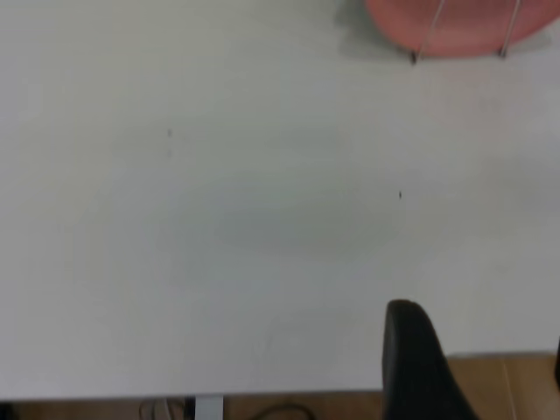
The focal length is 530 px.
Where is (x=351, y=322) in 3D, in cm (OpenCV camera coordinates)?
(4.7, 7.8, 39.4)

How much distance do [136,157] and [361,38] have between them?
0.243 metres

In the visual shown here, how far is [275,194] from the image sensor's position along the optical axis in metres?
0.451

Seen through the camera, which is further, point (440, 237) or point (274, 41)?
point (274, 41)

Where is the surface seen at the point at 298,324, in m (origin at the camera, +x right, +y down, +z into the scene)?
(0.009, 0.080, 0.397)

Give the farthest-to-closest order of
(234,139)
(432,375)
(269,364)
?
(234,139) > (269,364) > (432,375)

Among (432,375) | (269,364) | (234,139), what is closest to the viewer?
(432,375)

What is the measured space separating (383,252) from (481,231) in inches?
3.04

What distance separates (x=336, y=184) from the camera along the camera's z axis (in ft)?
1.473

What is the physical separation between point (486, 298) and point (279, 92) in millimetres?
257

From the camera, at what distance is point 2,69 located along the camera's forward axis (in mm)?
550

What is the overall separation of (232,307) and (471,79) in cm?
29.3

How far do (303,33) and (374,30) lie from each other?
0.227 ft

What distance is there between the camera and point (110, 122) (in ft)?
1.655

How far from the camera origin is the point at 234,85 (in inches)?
20.11

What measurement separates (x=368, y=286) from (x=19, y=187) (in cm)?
32.0

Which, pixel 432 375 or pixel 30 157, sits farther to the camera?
pixel 30 157

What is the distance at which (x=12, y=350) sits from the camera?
1.354 feet

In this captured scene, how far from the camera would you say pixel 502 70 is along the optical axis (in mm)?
486

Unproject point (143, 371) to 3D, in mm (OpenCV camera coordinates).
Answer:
(-105, 113, 394)

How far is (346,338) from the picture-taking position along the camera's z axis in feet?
1.275

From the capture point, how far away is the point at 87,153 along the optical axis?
49.2 centimetres
